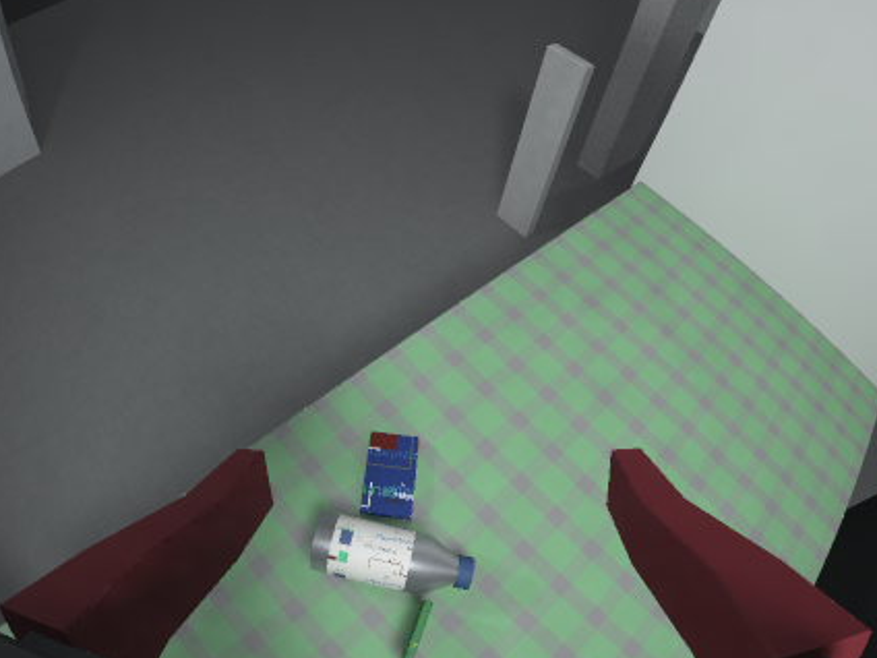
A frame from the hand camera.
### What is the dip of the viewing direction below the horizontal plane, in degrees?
55 deg.

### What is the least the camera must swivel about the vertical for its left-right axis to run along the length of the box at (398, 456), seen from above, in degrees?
85 deg.

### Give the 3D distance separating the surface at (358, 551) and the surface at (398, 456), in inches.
4.6 inches.

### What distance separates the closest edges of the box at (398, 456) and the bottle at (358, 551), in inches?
0.6 inches.

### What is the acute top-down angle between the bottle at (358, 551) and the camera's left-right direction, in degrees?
11 deg.

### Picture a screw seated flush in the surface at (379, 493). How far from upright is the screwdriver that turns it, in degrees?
0 deg.

